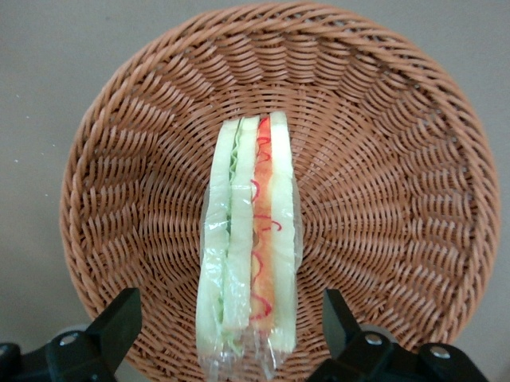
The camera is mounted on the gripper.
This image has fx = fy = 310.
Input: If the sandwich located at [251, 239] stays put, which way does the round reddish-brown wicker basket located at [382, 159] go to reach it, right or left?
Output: Left.
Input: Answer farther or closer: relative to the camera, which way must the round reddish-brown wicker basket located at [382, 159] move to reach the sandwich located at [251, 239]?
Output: Closer.
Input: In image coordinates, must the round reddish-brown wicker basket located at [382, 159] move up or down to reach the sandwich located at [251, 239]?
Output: Down.
